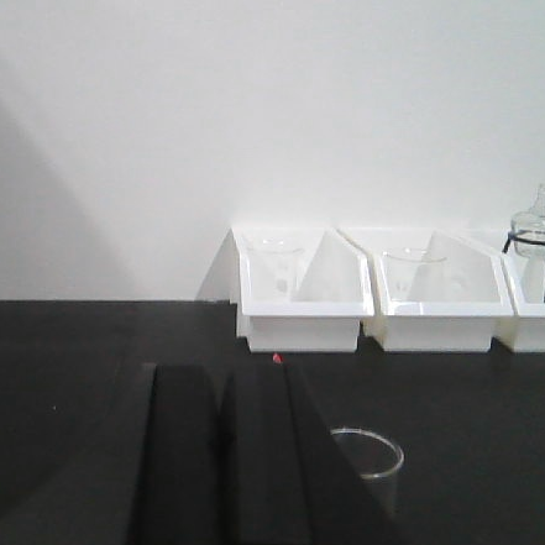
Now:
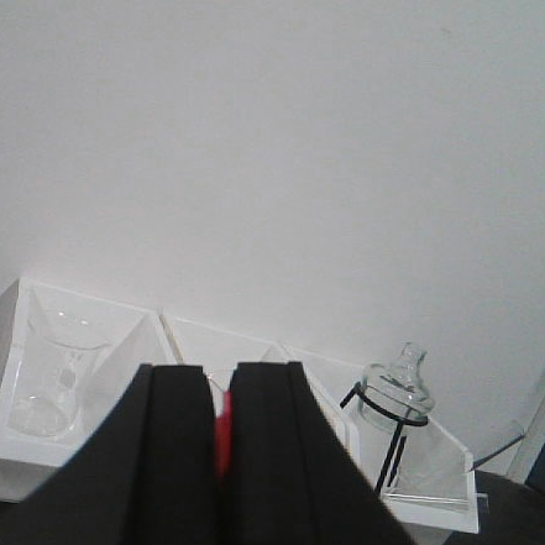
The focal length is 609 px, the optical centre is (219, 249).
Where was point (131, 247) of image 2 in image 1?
[300, 184]
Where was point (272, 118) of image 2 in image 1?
[377, 53]
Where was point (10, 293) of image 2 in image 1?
[227, 241]
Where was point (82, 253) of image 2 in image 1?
[267, 199]
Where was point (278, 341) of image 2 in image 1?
[439, 226]
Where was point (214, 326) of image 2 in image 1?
[382, 228]
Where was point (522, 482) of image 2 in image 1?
out of view
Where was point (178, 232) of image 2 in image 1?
[331, 163]
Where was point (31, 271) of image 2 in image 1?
[237, 221]
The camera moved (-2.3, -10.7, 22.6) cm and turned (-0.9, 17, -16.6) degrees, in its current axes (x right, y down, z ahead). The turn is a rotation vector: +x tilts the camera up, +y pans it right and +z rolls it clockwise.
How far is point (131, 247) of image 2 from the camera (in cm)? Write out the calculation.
Same point in image 1: (300, 184)
Lens distortion: small
Corrected for the turn = (300, 184) rotated by (0.9, -17, 16.6) degrees = (137, 174)
Shift in y = 174 - 247 = -73 px
Pixels from centre = 174 - 249 = -75 px
Depth = (focal length * move down - pixels from centre * move ahead) / shift = (609 * (-10.7) - (-75) * 22.6) / (-73) = (-6516.3 - (-1695)) / (-73) = -4821.3 / (-73) = 66.0 cm
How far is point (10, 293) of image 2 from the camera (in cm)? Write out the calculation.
Same point in image 1: (227, 241)
Lens distortion: small
Corrected for the turn = (227, 241) rotated by (0.9, -17, 16.6) degrees = (48, 207)
Shift in y = 207 - 293 = -86 px
Pixels from centre = 207 - 249 = -42 px
Depth = (focal length * move down - pixels from centre * move ahead) / shift = (609 * (-10.7) - (-42) * 22.6) / (-86) = (-6516.3 - (-949.2)) / (-86) = -5567.1 / (-86) = 64.7 cm
